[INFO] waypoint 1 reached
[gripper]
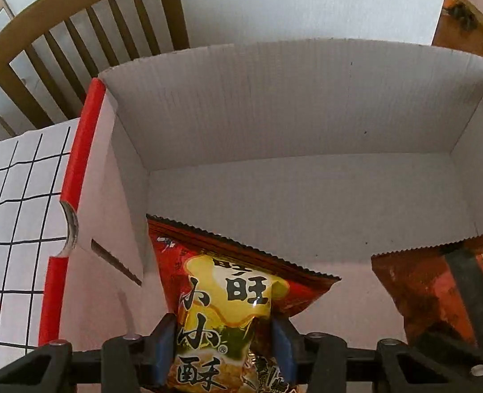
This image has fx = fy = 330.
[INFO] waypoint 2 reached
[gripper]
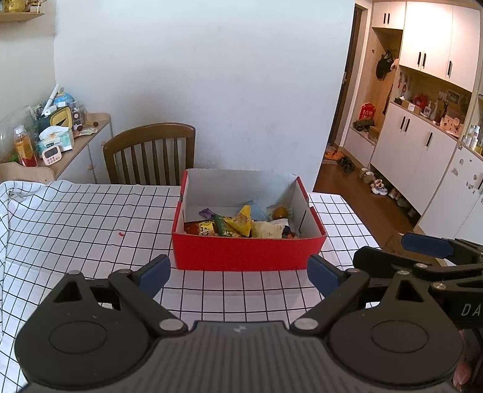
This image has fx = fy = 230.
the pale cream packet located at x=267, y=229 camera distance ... 43.3 centimetres.
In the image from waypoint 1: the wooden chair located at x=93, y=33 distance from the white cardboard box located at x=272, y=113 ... 65.4 centimetres.
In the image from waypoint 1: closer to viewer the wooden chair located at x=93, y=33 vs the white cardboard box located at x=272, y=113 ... The white cardboard box.
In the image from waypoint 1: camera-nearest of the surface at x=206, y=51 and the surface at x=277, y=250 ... The surface at x=206, y=51.
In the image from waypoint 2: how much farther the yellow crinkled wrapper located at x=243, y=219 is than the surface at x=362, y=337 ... 39.4 centimetres.
